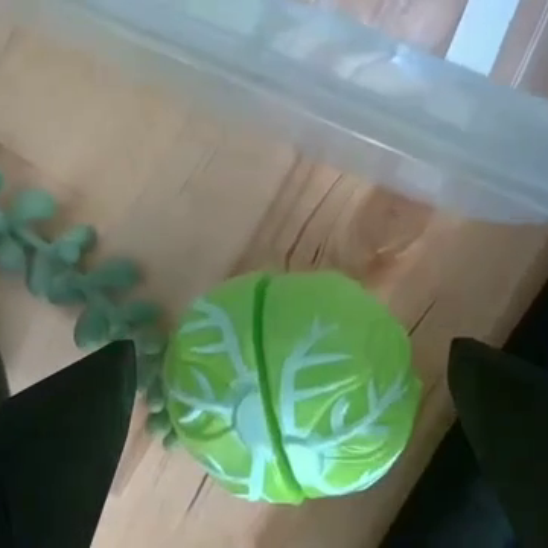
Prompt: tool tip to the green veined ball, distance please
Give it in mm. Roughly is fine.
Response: 20 mm

